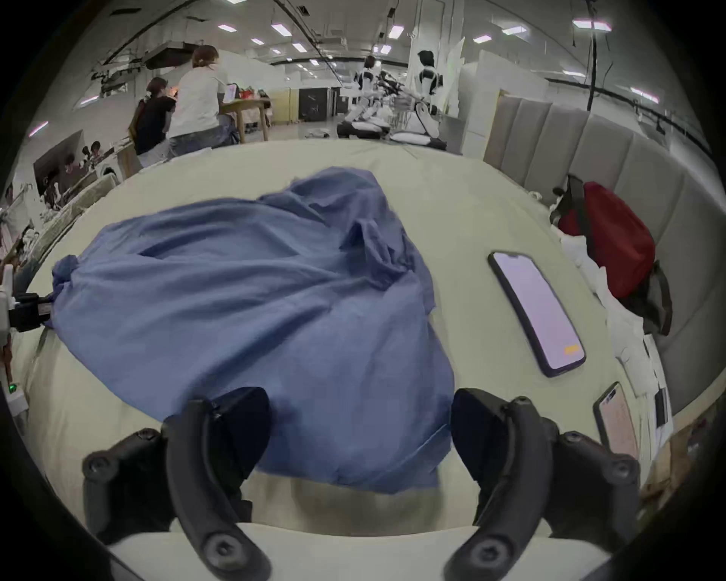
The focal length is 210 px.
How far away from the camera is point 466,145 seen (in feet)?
6.999

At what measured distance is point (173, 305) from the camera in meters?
0.134

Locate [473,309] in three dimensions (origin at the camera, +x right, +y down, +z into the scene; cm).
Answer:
(9.7, 1.7, 17.3)

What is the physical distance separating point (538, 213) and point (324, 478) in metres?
0.600

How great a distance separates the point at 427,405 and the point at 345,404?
49 millimetres

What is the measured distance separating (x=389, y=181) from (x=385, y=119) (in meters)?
3.978

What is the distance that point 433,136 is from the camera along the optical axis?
6.993 feet

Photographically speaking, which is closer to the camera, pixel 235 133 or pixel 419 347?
pixel 419 347

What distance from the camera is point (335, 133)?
136.83 inches

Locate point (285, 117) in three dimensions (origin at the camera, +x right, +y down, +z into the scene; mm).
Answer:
(-2405, -5390, 4972)

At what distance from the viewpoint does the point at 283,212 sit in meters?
0.220

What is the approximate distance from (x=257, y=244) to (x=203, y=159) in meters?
0.723

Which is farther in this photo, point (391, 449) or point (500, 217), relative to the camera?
point (500, 217)

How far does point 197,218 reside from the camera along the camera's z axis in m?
0.213

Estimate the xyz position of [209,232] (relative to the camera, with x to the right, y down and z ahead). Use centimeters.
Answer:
(-18.0, -6.8, 20.5)

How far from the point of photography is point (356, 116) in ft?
8.684

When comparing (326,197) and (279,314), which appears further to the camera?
(326,197)

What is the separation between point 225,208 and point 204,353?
18.4 centimetres

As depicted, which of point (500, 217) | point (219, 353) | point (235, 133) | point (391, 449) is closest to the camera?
point (391, 449)

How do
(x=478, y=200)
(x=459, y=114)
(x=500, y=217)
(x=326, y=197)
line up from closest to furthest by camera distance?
1. (x=326, y=197)
2. (x=500, y=217)
3. (x=478, y=200)
4. (x=459, y=114)

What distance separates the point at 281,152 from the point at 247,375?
0.632 m

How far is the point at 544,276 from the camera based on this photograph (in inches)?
8.15

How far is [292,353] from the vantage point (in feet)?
0.424
